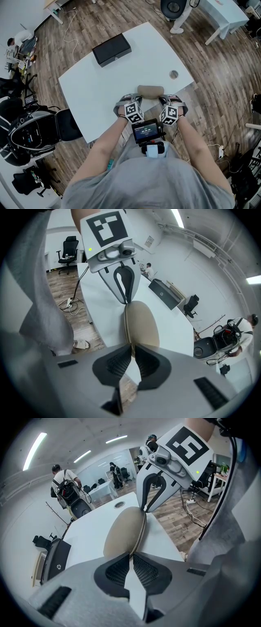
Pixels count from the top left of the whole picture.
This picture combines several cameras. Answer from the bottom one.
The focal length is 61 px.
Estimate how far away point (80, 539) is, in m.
0.245
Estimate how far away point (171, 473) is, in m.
0.089
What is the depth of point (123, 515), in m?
0.143
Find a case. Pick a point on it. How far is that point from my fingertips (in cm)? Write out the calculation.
Where the fingertips would meet: at (134, 549), depth ≈ 11.0 cm
Case: at (124, 532), depth ≈ 12.0 cm
Forward = object depth - fingertip depth = 12.0 - 11.0 = 1.0 cm
Right of the fingertips ≈ -2.1 cm
Down from the fingertips ≈ -3.2 cm
Straight-line distance = sqrt(forward^2 + right^2 + down^2) = sqrt(1.0^2 + (-2.1)^2 + (-3.2)^2) = 4.0 cm
